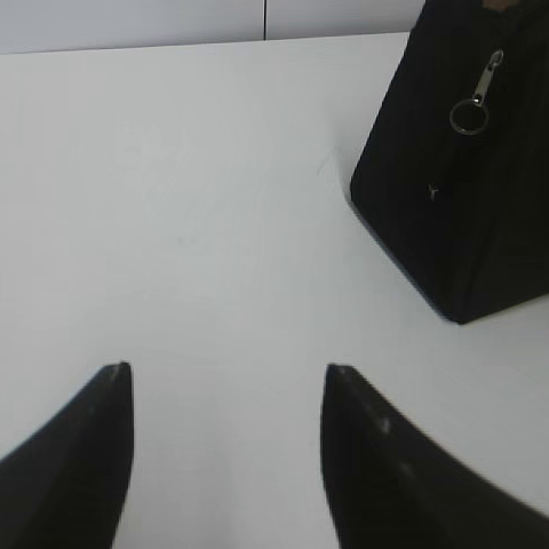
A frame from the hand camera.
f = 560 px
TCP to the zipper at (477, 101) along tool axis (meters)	0.240
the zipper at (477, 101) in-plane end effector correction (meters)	0.148 to the right, then 0.038 up
